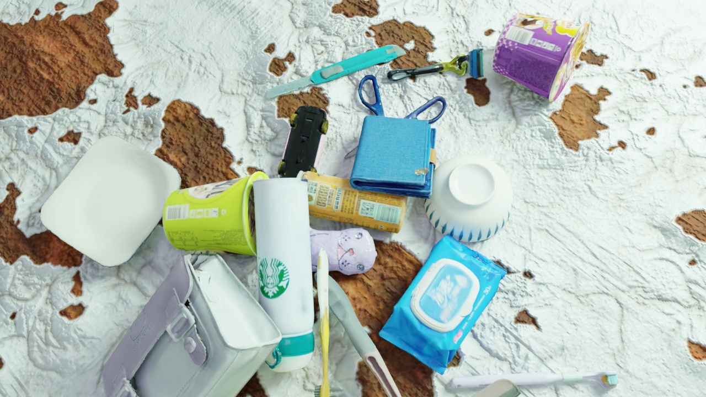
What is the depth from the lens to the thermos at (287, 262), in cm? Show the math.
Opposite edges: (280, 178), (290, 371)
True size across the line of sight ≈ 23.1 cm
Size in the image = √((290 − 280)² + (371 − 178)²) = 193 px
Focal length ≈ 510 px
Distance = focal length × true size ÷ size in the image = 510 × 23.1 ÷ 193 = 61.0 cm
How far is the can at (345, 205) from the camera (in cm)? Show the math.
Opposite edges: (297, 176), (407, 199)
True size across the line of sight ≈ 14.8 cm
Size in the image = √((407 − 297)² + (199 − 176)²) = 112 px
Distance = focal length × true size ÷ size in the image = 510 × 14.8 ÷ 112 = 67.4 cm
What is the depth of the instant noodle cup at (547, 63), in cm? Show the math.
Opposite edges: (589, 22), (549, 101)
True size across the line of sight ≈ 12.3 cm
Size in the image = √((589 − 549)² + (101 − 22)²) = 89 px
Distance = focal length × true size ÷ size in the image = 510 × 12.3 ÷ 89 = 70.5 cm
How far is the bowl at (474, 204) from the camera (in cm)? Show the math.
Opposite edges: (425, 201), (512, 201)
True size across the line of sight ≈ 11.3 cm
Size in the image = 512 − 425 = 87 px
Distance = focal length × true size ÷ size in the image = 510 × 11.3 ÷ 87 = 66.2 cm
